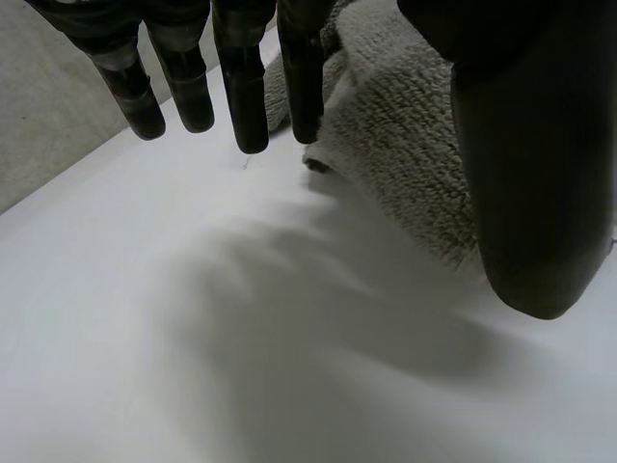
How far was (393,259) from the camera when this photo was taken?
12.42 inches

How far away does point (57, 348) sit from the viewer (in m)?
0.321

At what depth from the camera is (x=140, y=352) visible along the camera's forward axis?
0.298m

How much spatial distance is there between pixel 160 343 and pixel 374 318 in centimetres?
17.0

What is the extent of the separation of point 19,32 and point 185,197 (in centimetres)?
37.2

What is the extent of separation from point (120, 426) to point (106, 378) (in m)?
0.046

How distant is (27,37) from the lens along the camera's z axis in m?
0.536

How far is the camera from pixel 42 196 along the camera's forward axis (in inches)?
21.39

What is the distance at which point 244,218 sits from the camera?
0.388m

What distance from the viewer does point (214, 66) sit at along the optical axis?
741mm

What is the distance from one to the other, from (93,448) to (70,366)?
0.082 meters

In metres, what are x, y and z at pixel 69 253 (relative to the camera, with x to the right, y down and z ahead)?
(-0.267, 0.021, 0.419)

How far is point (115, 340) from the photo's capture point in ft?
1.025

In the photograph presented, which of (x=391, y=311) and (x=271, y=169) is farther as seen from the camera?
(x=271, y=169)

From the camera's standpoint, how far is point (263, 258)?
0.344 m

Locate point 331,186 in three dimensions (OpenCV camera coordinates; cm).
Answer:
(2.3, -5.1, 39.8)

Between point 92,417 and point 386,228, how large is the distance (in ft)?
0.893

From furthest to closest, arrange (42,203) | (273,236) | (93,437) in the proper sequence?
(42,203), (273,236), (93,437)

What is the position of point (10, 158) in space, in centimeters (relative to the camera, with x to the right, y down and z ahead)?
(-43.5, -11.1, 54.5)

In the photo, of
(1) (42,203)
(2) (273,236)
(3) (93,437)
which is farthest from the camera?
(1) (42,203)

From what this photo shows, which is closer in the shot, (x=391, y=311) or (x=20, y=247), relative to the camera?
(x=391, y=311)

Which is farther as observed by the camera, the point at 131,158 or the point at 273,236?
the point at 131,158

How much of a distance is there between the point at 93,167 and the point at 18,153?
0.105m
